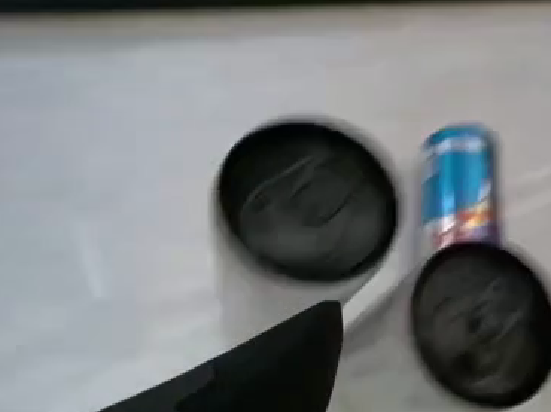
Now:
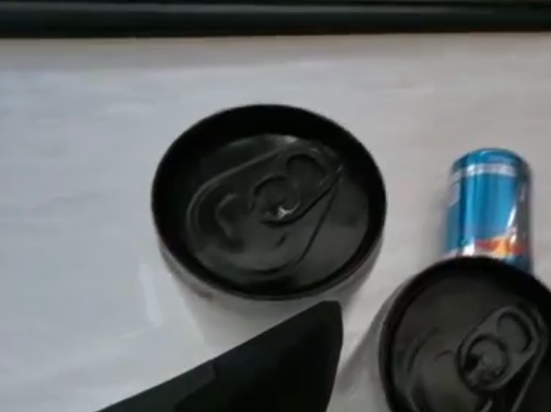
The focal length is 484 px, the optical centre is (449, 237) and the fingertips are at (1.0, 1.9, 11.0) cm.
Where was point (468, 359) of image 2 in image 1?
[474, 320]
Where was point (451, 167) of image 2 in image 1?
[423, 143]
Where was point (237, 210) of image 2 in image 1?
[283, 212]
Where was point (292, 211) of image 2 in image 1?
[326, 212]
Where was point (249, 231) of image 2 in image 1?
[295, 229]
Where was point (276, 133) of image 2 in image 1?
[301, 145]
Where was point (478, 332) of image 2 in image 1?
[480, 299]
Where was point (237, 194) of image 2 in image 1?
[280, 199]
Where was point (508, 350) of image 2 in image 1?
[502, 312]
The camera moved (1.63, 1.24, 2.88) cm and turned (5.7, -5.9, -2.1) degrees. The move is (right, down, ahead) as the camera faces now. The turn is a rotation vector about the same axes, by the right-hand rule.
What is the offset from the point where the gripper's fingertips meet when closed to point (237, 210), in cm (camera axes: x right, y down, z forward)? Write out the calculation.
Same point in image 1: (283, 212)
Lens distortion: small
With the camera's turn undone = (283, 212) rotated by (-5.7, 5.9, 2.1) degrees = (337, 255)
Parallax in x = 337 - 237 = 100 px
Pixels from centre = 337 - 449 = -112 px
Depth = (focal length · move right - pixels from centre · move ahead) / parallax = (484 · 1.63 - (-112) · 2.88) / 100 = (788.92 - (-322.56)) / 100 = 1111.48 / 100 = 11.1 cm
Right of the camera = (x - centre x) · depth / focal length = (237 - 449) · 11.1 / 484 = -4.9 cm
Down from the camera = (y - centre y) · depth / focal length = (210 - 237) · 11.1 / 484 = -0.6 cm
Offset = (right, down, depth) - fingertips = (-4.9, -0.6, 11.1) - (1.0, 1.9, 11.0) = (-5.9, -2.5, 0.1) cm
Would the fingertips close on that exact spot? no
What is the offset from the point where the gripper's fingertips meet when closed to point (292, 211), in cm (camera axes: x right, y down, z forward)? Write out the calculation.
Same point in image 1: (326, 212)
Lens distortion: small
With the camera's turn undone = (326, 212) rotated by (-5.7, 5.9, 2.1) degrees = (378, 257)
Parallax in x = 378 - 292 = 86 px
Pixels from centre = 378 - 449 = -71 px
Depth = (focal length · move right - pixels from centre · move ahead) / parallax = (484 · 1.63 - (-71) · 2.88) / 86 = (788.92 - (-204.48)) / 86 = 993.4 / 86 = 11.6 cm
Right of the camera = (x - centre x) · depth / focal length = (292 - 449) · 11.6 / 484 = -3.8 cm
Down from the camera = (y - centre y) · depth / focal length = (211 - 237) · 11.6 / 484 = -0.6 cm
Offset = (right, down, depth) - fingertips = (-3.8, -0.6, 11.6) - (1.0, 1.9, 11.0) = (-4.8, -2.5, 0.6) cm
Would the fingertips close on that exact spot? no
